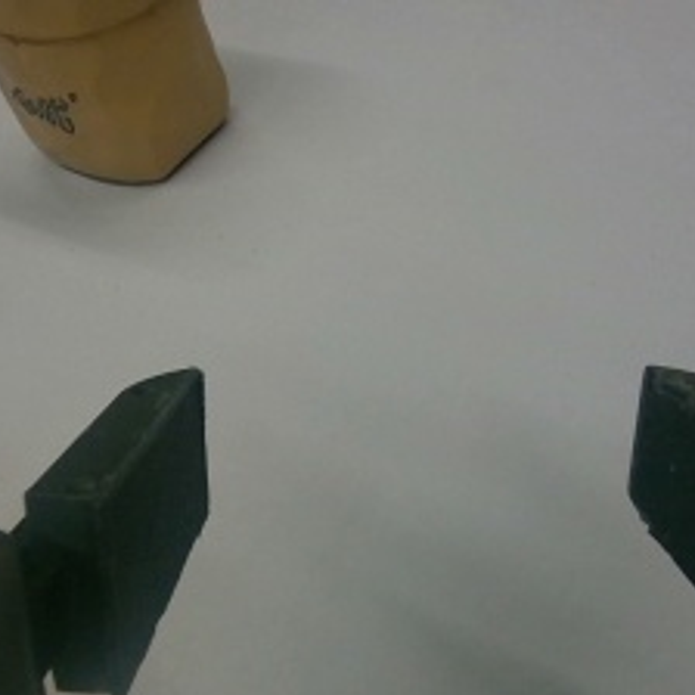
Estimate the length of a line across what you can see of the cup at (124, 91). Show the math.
Real span: about 7.7 cm
Edges: (4, 91), (224, 91)
Apparent span = 224 - 4 = 220 px
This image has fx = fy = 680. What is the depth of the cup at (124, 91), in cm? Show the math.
Depth = focal length * real span / apparent span = 680 * 7.7 / 220 = 23.8 cm
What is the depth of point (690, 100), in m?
0.243
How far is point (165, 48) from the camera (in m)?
0.225
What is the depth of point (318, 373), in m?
0.191
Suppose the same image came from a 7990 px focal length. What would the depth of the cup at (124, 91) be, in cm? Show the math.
Depth = focal length * real span / apparent span = 7990 * 7.7 / 220 = 279.6 cm
